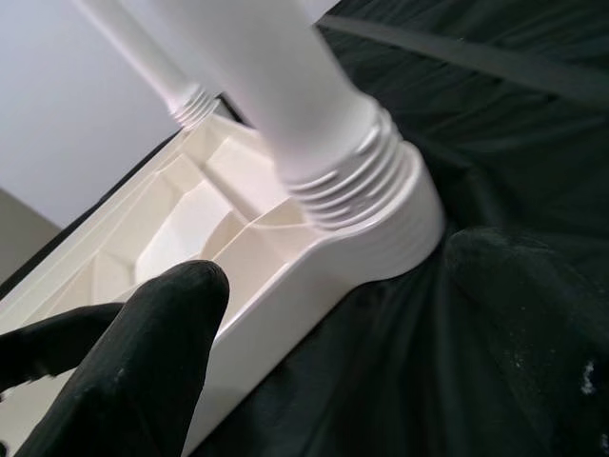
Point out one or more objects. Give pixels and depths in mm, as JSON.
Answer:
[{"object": "socket", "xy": [381, 228], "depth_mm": 156}]

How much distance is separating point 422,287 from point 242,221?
11.9 cm

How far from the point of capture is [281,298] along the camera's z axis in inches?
6.48

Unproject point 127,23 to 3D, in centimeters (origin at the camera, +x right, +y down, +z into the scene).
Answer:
(-16.2, -18.3, 34.9)

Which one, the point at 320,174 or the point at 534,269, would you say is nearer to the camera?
the point at 534,269

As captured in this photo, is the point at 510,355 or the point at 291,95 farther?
the point at 291,95

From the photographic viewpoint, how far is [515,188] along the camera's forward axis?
175mm

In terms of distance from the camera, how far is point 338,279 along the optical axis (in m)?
0.176

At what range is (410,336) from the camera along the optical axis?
15.6cm

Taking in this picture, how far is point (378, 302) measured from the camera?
177mm

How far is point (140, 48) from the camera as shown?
355 millimetres

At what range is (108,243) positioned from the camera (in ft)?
1.199

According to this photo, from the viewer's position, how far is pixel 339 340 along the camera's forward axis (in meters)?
0.174

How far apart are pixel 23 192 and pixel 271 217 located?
22.08 inches

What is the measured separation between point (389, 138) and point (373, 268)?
2.29 inches

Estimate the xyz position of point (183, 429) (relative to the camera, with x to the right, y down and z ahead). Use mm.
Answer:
(-22, 37, 69)

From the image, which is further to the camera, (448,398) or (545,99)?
(545,99)

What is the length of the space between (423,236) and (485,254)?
8.5 cm
